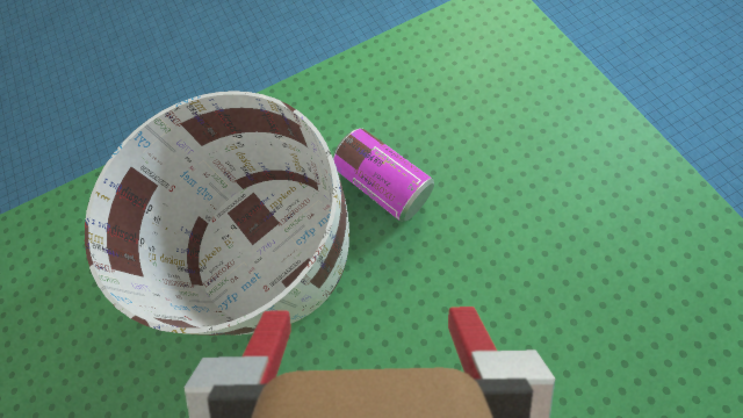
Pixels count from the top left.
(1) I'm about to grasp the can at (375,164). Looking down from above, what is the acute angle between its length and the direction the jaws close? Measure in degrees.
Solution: About 43°
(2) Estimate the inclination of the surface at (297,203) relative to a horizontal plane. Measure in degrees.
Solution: About 0°
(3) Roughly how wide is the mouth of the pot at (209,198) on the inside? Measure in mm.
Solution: About 223 mm
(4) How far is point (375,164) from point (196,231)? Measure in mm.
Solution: About 251 mm
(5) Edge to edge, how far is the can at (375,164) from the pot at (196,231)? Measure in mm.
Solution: About 23 mm
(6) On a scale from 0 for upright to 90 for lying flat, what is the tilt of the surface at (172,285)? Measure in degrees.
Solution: About 6°
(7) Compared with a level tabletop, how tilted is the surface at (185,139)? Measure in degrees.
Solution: About 88°
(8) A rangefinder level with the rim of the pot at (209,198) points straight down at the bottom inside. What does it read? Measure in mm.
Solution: About 170 mm
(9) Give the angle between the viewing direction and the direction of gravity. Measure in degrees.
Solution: About 21°
